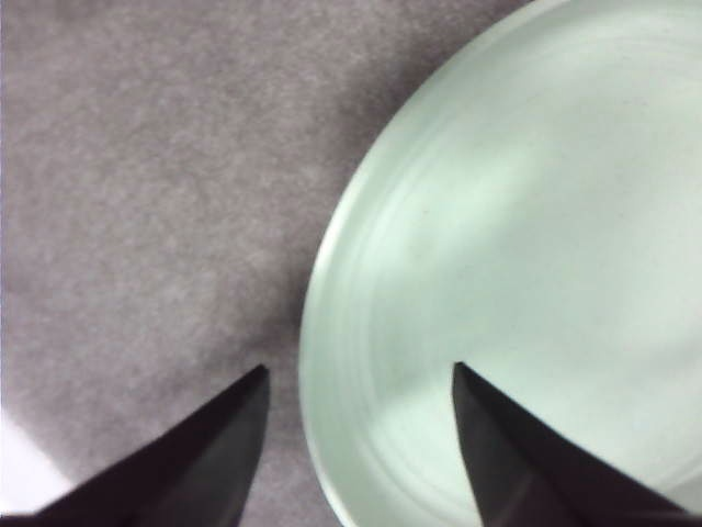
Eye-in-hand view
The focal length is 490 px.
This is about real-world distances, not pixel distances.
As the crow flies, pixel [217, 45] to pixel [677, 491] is 0.22 m.
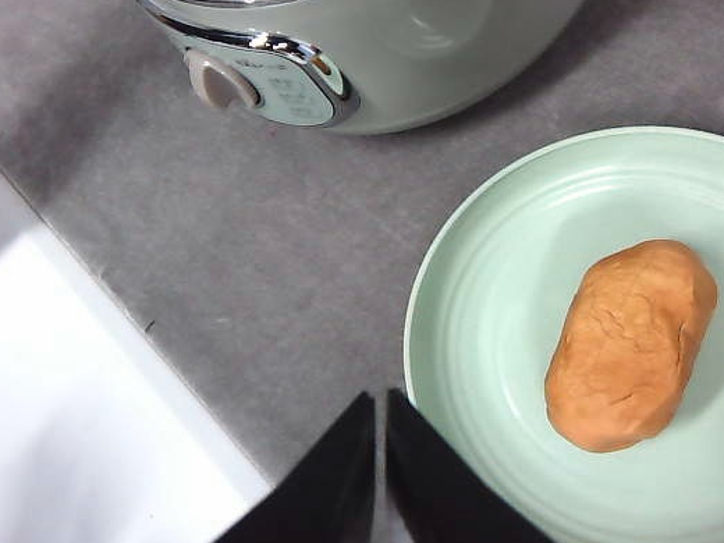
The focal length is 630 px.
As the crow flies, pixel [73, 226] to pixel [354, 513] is 0.41 m.
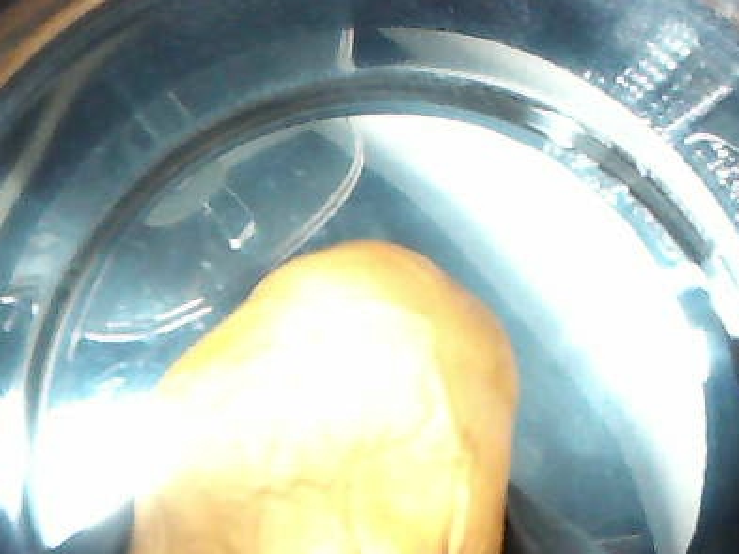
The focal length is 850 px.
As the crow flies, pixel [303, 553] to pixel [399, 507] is 0.01 m.
